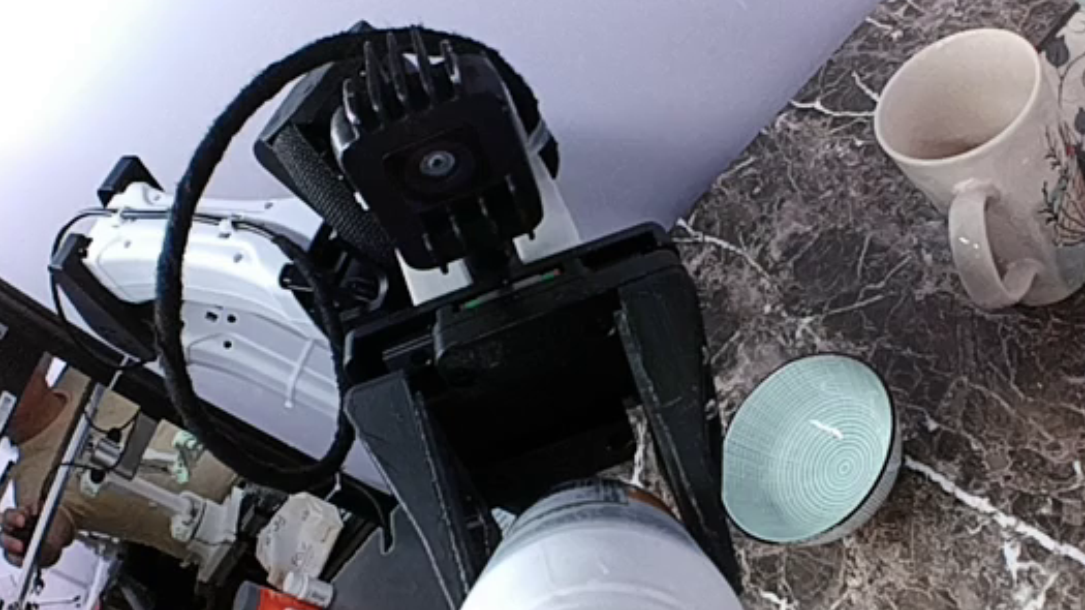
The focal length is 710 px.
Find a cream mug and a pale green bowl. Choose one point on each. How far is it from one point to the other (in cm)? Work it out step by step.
Cream mug: pixel (966, 123), depth ≈ 33.8 cm
Pale green bowl: pixel (815, 435), depth ≈ 40.2 cm
Difference across the image ≈ 18.8 cm
Depth difference = 40.2 - 33.8 = 6.4 cm
Straight-line distance = √(difference across the image² + depth difference²) = √(18.8² + 6.4²) = 19.9 cm
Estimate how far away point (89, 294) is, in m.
0.36
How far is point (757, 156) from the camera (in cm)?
63.7
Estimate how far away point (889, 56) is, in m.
0.56
